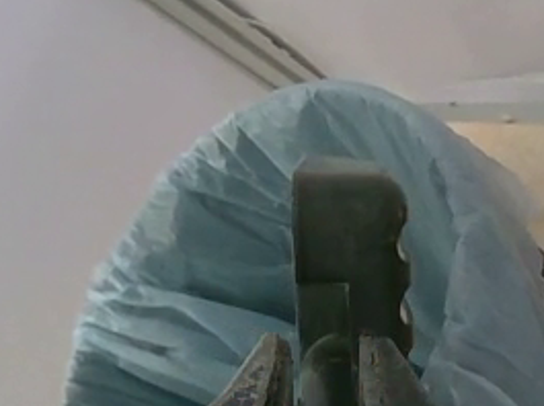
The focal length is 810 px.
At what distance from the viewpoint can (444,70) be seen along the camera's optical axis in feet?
2.225

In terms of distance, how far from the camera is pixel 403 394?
108mm

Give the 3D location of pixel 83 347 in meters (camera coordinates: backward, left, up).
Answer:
(-0.402, 0.092, -0.071)

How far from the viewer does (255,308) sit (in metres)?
0.426

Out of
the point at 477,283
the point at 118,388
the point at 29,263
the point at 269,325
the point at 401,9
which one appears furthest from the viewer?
the point at 29,263

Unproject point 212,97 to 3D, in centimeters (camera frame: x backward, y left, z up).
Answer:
(-73.3, 5.2, 9.4)

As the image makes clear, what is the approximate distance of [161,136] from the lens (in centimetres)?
70.9

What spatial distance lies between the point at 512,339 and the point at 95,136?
0.493 metres

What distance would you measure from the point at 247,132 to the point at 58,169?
316 mm

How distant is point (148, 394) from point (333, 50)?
411 millimetres

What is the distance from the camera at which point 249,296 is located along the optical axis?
0.422 meters

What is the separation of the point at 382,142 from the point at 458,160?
7.2 centimetres

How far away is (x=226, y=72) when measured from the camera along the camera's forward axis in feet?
2.432

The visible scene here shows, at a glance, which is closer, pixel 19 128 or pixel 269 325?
pixel 269 325

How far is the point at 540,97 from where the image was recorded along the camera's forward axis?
0.609 meters

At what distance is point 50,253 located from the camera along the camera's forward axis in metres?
0.661

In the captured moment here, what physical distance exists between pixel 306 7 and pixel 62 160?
0.232 meters

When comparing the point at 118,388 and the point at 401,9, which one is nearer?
the point at 118,388

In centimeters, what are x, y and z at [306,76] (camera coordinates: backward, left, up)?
(-77.1, -3.4, 11.9)

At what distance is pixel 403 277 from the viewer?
18.2cm

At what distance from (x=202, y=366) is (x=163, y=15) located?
1.234 feet

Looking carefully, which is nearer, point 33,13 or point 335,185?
point 335,185

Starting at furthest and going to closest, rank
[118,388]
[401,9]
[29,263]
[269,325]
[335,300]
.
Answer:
[29,263] > [401,9] > [269,325] > [118,388] > [335,300]
